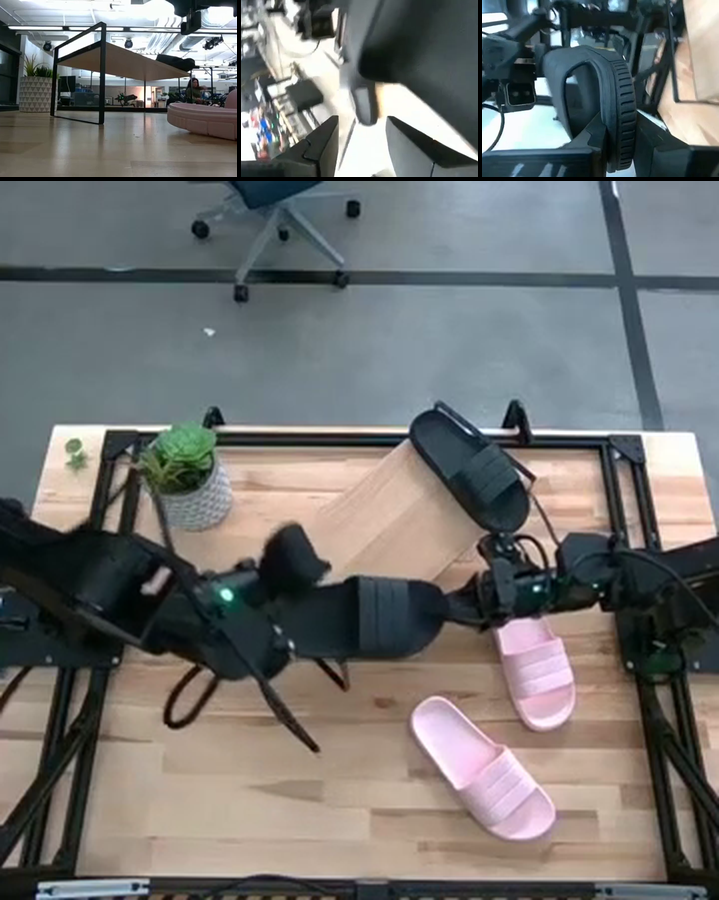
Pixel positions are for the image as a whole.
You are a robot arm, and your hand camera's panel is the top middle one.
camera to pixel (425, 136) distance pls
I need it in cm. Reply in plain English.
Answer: Pixel (425, 136) sits 8.0 cm from the camera.
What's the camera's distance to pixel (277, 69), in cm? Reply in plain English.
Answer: The camera sees pixel (277, 69) at a depth of 493.2 cm.
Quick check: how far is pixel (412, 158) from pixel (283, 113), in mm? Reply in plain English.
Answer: Pixel (412, 158) and pixel (283, 113) are 4472 mm apart.
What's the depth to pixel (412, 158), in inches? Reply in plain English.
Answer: From the lens, pixel (412, 158) is about 2.8 in away.
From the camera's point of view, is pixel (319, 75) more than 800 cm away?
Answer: no
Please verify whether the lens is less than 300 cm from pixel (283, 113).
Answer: no
